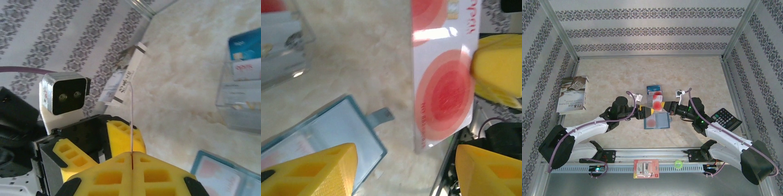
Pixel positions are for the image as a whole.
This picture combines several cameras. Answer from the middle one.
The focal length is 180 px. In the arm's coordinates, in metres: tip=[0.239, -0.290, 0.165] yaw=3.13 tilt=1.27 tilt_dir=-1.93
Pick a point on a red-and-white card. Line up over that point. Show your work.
Red-and-white card: at (445, 67)
Where the gripper would land: (292, 185)
Gap right in the picture ≈ -0.004 m
Gap up in the picture ≈ 0.038 m
Picture right, in the arm's axes = (cos(yaw), sin(yaw)) = (cos(3.13), sin(3.13)) = (-1.000, 0.012)
Picture up, in the arm's axes = (-sin(yaw), cos(yaw)) = (-0.012, -1.000)
Move = gap right * picture right + gap up * picture up = -0.004 * (-1.000, 0.012) + 0.038 * (-0.012, -1.000) = (0.004, -0.038) m
New position = tip + move = (0.239, -0.290) + (0.004, -0.038) = (0.243, -0.328) m
Distance to move = sqrt(0.004^2 + (-0.038)^2) = 0.038 m
Lined up to begin with (within 0.02 m)? 0.038 >= 0.02, so no
